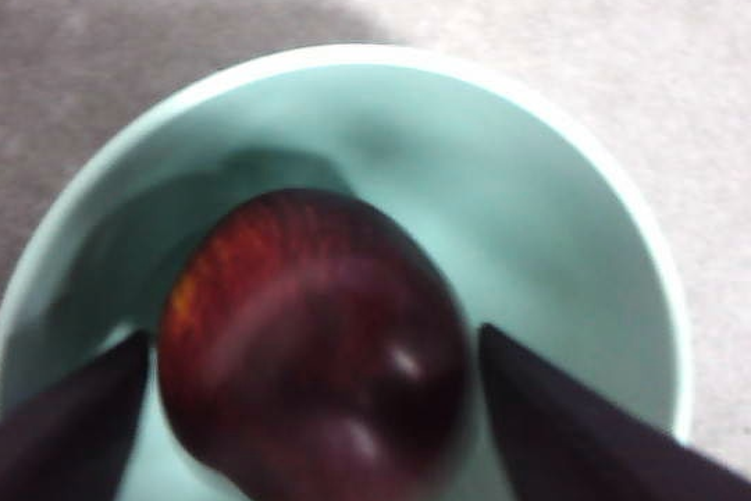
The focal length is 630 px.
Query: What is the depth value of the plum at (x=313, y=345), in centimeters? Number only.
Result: 9.7
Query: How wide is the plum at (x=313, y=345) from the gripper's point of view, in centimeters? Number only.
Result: 5.3
